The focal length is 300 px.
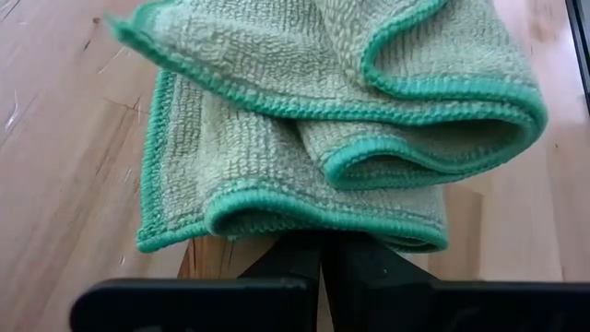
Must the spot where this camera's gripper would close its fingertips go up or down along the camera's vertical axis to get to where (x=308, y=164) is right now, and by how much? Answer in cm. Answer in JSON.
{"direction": "up", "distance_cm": 2.0}

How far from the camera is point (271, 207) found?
0.221ft

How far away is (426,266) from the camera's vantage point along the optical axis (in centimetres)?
12.3

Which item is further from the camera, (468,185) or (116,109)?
(468,185)

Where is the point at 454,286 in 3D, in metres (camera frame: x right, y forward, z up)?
(0.019, 0.035, -0.014)

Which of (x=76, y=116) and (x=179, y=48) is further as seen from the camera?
(x=76, y=116)

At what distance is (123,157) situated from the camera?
0.097 m

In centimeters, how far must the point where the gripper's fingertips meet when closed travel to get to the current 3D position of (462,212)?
7.3

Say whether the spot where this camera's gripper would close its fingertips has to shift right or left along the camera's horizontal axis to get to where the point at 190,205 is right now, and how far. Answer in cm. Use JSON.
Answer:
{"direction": "left", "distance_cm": 3.8}

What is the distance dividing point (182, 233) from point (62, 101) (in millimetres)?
64

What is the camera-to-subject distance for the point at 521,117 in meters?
0.064

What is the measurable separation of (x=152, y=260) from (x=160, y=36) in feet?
0.212

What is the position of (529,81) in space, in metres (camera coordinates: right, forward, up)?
(0.051, 0.064, 0.019)

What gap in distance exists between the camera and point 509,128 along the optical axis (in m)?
0.071

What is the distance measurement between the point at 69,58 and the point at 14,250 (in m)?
0.063

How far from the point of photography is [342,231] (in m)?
0.080

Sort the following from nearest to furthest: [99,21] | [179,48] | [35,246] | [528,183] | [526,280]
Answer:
1. [179,48]
2. [35,246]
3. [99,21]
4. [526,280]
5. [528,183]

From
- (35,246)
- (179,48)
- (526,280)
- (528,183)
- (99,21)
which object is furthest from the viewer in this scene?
(528,183)

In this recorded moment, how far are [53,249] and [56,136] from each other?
0.034 m

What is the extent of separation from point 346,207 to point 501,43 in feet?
0.175

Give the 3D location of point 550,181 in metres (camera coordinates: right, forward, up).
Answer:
(0.146, 0.170, -0.007)

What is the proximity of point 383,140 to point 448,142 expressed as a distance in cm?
1.9

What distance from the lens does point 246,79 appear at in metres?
0.066

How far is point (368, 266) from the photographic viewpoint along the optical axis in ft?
0.205

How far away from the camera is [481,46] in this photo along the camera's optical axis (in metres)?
0.069

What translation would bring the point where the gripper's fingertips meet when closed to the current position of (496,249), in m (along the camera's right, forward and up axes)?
(0.084, 0.029, -0.019)

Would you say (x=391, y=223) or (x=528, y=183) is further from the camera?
(x=528, y=183)
